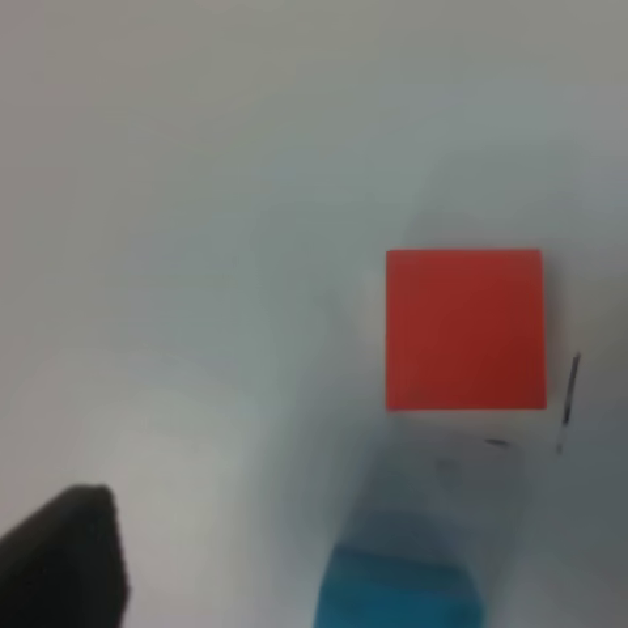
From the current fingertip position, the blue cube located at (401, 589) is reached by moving 0.1 in right, 2.3 in down and 2.0 in forward.
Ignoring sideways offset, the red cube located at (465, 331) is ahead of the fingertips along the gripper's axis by 3.1 in.
